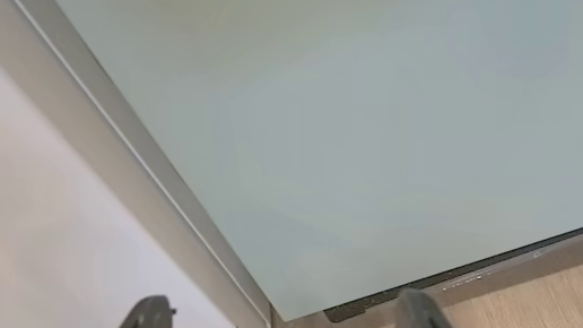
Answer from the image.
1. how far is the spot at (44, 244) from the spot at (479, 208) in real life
27.2 centimeters.
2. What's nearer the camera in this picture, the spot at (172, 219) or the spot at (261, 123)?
The spot at (261, 123).
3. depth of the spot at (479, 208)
36.2 centimeters.
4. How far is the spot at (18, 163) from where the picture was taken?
27.7 centimeters.
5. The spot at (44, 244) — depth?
32.0 centimeters.
